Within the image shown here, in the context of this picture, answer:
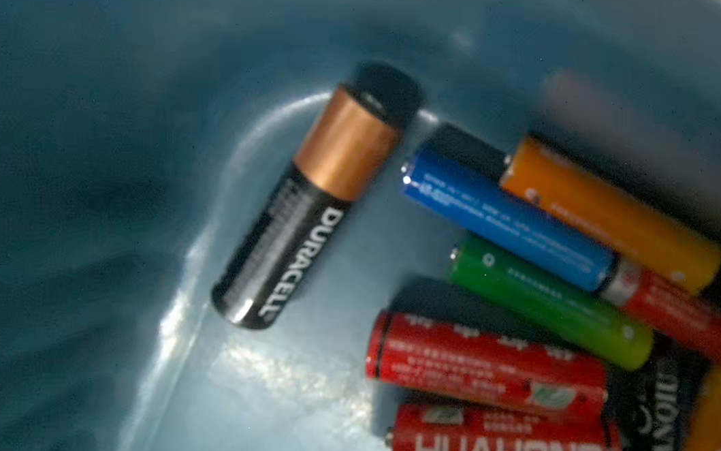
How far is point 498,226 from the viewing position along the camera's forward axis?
82 mm

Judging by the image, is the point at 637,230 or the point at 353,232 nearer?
the point at 637,230

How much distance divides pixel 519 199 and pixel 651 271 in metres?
0.028

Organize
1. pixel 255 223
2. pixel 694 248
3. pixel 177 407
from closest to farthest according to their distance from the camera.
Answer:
1. pixel 694 248
2. pixel 255 223
3. pixel 177 407

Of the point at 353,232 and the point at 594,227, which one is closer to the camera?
the point at 594,227

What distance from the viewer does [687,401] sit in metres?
0.081

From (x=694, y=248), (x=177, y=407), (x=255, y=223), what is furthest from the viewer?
(x=177, y=407)

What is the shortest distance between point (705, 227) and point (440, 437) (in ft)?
0.215

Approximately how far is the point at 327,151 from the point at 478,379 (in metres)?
0.049

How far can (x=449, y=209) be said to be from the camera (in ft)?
0.275

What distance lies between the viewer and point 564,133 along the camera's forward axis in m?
0.081

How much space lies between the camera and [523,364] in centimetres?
8.5

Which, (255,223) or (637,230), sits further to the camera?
(255,223)

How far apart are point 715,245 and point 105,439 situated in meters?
0.139

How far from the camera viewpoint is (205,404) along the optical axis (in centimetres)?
11.6

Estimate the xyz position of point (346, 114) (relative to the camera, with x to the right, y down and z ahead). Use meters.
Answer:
(-0.002, -0.018, 0.083)

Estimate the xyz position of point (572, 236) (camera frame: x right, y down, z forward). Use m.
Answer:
(0.040, 0.002, 0.079)

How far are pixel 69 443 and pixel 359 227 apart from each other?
3.17 inches

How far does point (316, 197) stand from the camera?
8.8 cm

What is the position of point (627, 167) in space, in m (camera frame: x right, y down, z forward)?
(0.051, -0.010, 0.079)

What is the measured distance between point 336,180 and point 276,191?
0.013 metres

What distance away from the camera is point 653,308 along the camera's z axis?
77 mm

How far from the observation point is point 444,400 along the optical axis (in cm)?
9.9
